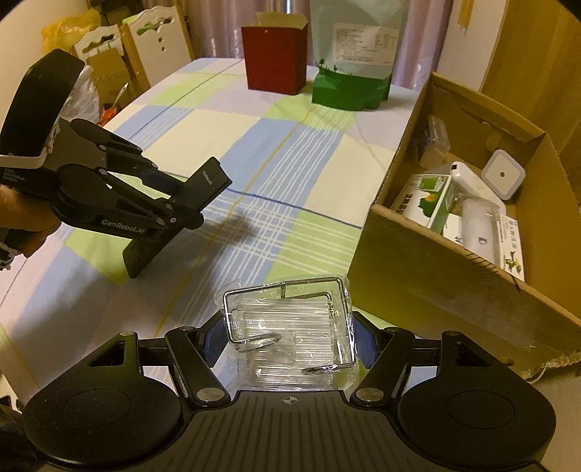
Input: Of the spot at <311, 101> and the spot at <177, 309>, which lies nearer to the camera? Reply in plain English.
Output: I'd say the spot at <177, 309>.
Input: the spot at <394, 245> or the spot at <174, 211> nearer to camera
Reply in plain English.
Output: the spot at <394, 245>
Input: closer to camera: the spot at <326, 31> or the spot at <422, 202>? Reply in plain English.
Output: Closer: the spot at <422, 202>
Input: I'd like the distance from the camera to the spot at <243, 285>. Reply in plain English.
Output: The spot at <243, 285> sits about 26.2 cm away.
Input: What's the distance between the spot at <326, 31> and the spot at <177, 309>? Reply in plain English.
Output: About 45.6 cm.
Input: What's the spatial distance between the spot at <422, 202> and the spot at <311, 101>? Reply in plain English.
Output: Just about 30.7 cm.
